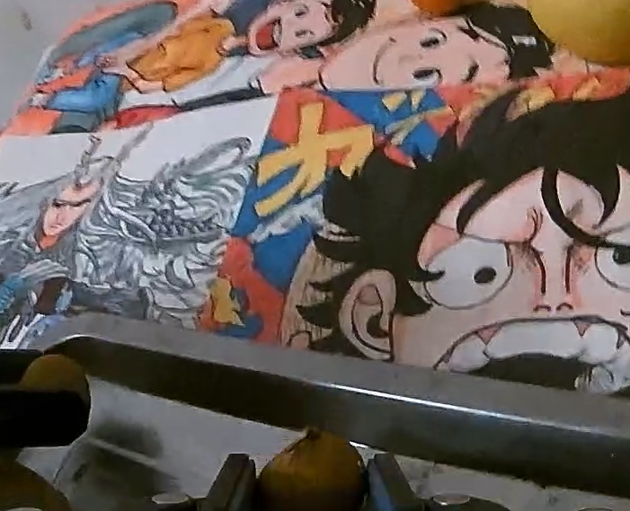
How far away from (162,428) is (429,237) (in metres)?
0.111

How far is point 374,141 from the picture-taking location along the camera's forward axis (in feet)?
0.901

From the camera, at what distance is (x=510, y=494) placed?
158 millimetres

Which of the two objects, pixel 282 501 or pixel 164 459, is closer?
pixel 282 501

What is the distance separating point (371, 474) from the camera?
0.128m

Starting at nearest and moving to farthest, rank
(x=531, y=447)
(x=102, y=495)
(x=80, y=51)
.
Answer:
(x=531, y=447), (x=102, y=495), (x=80, y=51)

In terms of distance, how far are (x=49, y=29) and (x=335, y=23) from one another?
28.0 centimetres

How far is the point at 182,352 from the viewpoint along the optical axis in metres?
0.215

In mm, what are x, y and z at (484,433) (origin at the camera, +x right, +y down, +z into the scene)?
(43, 45, 163)

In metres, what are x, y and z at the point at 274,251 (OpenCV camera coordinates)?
(-0.015, -0.001, 0.250)

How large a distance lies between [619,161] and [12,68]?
0.523 m

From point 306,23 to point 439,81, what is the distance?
116 millimetres

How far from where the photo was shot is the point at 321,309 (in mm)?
226

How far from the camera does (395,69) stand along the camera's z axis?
310 mm

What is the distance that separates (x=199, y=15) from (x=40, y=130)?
127 mm

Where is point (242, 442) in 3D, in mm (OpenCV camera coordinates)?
(-22, 57, 198)

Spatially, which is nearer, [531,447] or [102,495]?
[531,447]

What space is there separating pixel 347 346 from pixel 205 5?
0.307 m

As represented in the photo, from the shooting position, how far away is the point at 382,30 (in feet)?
1.113

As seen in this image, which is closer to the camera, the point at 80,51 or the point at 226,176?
the point at 226,176

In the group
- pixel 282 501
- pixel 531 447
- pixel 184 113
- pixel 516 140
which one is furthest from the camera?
pixel 184 113

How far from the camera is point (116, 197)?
314mm

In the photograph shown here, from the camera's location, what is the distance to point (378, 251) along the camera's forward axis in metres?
0.235
